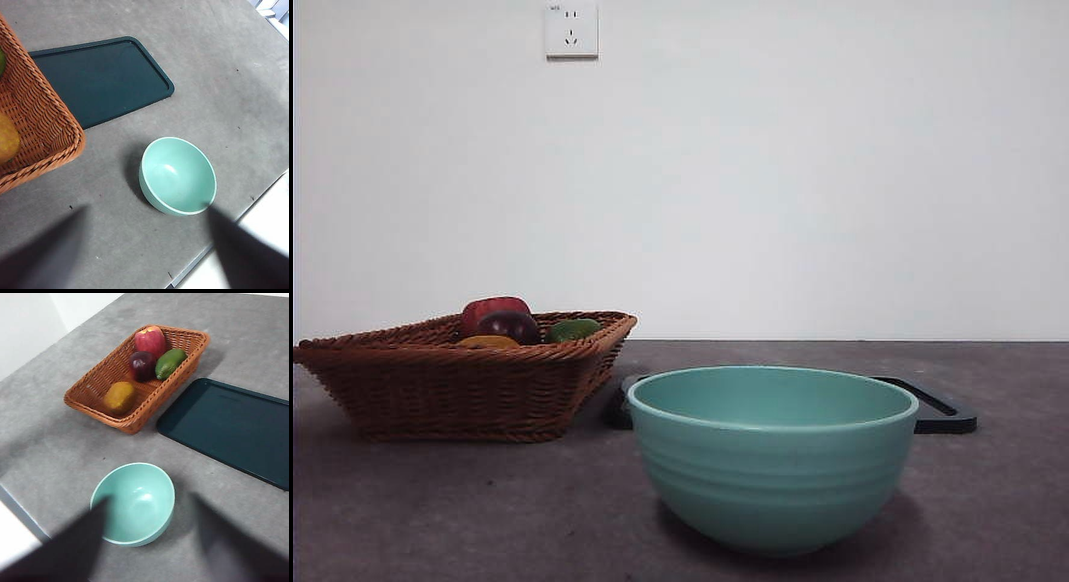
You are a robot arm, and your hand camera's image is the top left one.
- How far does the hand need to go straight ahead to be even with the plate seen at (103, 79)?
- 401 millimeters
- Check whether the mint-teal bowl seen at (179, 176) sits less than 800 millimeters away from the jaw tips.
- Yes
- Does the plate seen at (103, 79) lie left or right of the jaws?
- Left
